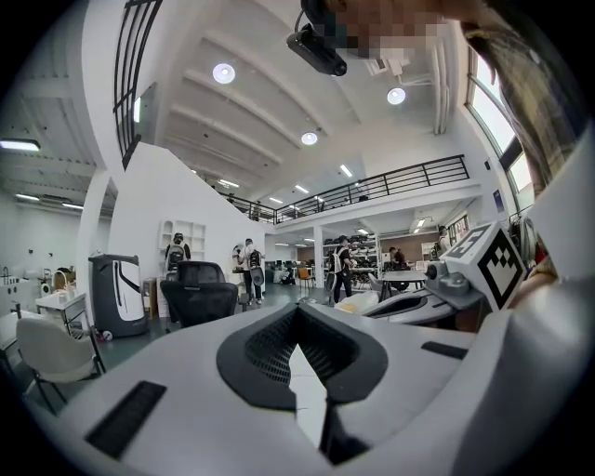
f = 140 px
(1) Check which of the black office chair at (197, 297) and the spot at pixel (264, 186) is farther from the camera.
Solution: The spot at pixel (264, 186).
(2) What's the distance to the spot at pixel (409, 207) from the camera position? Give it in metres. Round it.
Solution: 3.08 metres.
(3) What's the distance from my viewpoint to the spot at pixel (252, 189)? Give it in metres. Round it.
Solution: 7.06 metres.
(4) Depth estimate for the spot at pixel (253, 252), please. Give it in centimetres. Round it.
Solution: 332 centimetres.
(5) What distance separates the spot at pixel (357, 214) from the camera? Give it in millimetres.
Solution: 3980 millimetres.
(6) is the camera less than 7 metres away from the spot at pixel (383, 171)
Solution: Yes.
